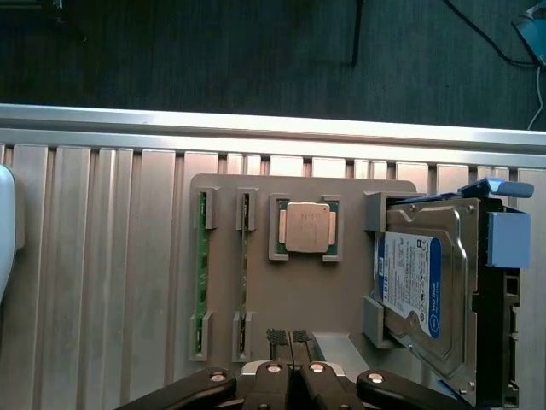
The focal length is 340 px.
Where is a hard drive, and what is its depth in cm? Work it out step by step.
Pixel: (448, 302)
Opposite edges: (446, 200), (446, 383)
Span in pixels = 383 - 200 = 183 px
Actual span ≈ 10.0 cm
Depth = focal length * actual span / span in pixels = 340 * 10.0 / 183 = 18.6 cm
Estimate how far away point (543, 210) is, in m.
0.323
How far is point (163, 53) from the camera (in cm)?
114.7
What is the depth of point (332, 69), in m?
1.173
